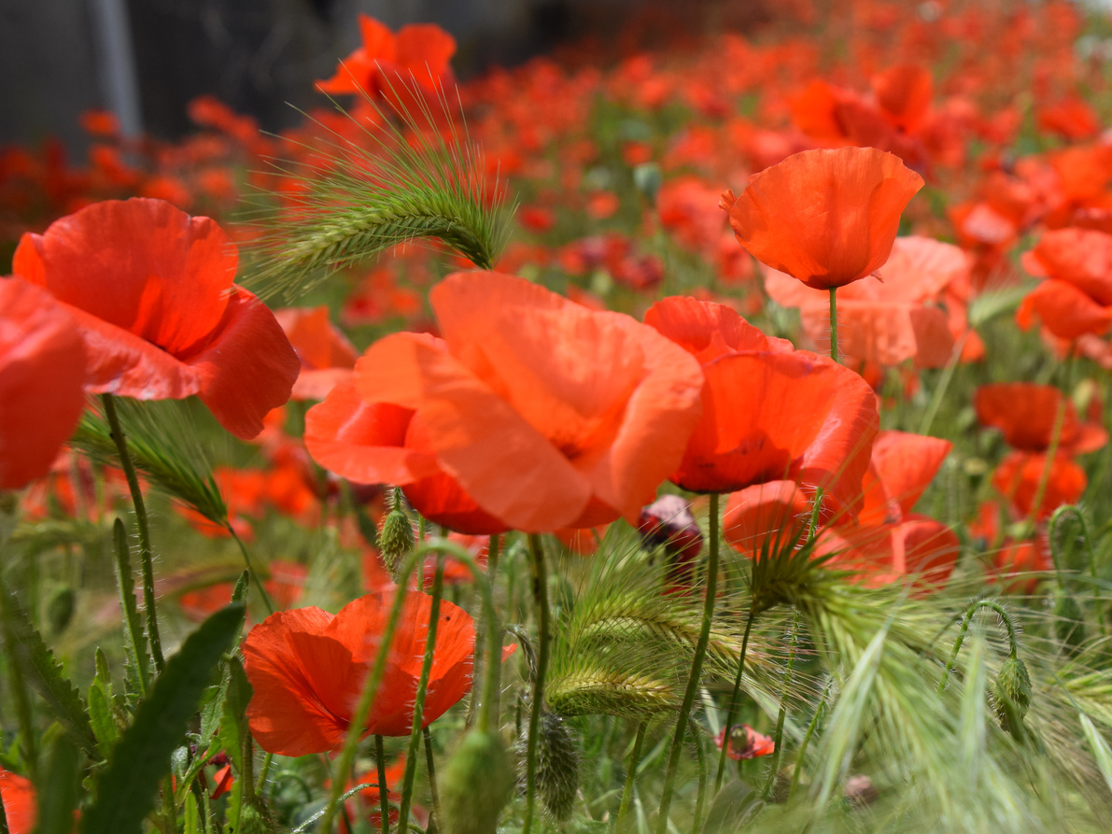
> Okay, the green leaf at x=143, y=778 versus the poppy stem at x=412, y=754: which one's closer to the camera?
the green leaf
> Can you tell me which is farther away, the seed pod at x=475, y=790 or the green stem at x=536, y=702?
the green stem
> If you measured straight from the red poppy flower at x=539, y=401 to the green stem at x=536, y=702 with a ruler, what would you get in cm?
7.0 centimeters
